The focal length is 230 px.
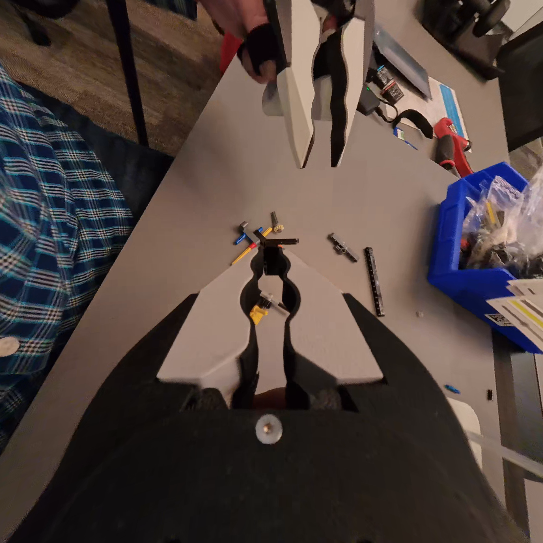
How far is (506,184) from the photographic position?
1.207 feet

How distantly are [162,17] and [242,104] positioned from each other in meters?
1.496

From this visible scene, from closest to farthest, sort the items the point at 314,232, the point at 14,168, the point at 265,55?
1. the point at 14,168
2. the point at 265,55
3. the point at 314,232

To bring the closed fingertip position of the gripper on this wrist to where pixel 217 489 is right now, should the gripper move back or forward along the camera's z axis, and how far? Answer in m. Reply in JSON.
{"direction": "back", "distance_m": 0.111}

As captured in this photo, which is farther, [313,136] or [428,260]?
[428,260]

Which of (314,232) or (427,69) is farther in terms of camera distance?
(427,69)

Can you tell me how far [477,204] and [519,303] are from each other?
0.794 ft

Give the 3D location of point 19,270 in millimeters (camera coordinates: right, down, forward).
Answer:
(-149, 0, 135)

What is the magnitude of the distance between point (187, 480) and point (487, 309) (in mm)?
485

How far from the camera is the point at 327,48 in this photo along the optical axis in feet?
0.594

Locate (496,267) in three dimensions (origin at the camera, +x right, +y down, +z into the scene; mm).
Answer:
(281, -5, 284)

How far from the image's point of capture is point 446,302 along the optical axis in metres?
0.381

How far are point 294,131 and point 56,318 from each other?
22.2cm

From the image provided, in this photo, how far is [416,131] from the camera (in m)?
0.519

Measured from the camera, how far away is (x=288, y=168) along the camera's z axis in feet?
1.104

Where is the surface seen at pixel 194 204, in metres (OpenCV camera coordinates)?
(-0.091, -0.080, 0.270)

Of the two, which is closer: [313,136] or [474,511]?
[474,511]

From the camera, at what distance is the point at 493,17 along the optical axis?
0.625 m

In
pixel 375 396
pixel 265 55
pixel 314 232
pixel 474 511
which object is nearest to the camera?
pixel 474 511

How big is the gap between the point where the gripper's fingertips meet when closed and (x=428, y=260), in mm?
361

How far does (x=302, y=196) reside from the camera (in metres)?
0.332

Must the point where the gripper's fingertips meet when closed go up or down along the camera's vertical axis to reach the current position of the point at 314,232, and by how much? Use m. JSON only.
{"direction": "up", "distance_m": 0.041}

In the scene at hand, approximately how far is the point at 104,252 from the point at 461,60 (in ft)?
3.711

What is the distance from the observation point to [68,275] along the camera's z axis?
18.3cm

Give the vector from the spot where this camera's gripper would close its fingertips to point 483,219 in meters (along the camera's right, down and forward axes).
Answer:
(0.339, -0.068, 0.213)

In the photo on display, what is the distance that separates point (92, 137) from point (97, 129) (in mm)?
23

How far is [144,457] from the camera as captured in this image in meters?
0.045
